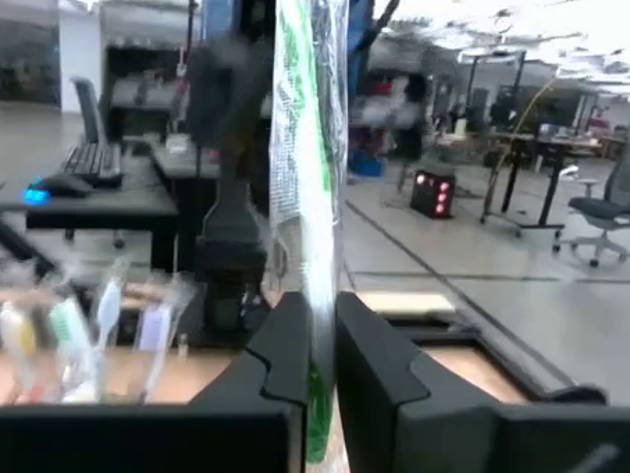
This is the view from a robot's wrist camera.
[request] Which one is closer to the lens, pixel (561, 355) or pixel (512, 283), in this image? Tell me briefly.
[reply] That would be pixel (561, 355).
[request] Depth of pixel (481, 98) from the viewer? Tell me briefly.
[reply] I'd say 484 centimetres.
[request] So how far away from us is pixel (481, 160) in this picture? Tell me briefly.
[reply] Its depth is about 507 centimetres.
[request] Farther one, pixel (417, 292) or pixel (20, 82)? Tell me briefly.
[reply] Pixel (20, 82), by depth.
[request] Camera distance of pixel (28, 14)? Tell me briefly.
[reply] I'd say 407 centimetres.
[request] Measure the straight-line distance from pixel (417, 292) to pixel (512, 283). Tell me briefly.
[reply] Roughly 87 centimetres.
